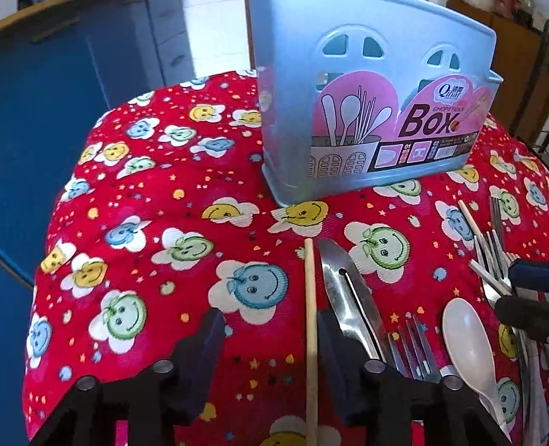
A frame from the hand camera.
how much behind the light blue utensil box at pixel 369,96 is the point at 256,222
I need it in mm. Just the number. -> 51
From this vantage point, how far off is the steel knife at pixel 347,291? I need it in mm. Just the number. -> 126
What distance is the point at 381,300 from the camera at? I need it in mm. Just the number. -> 130
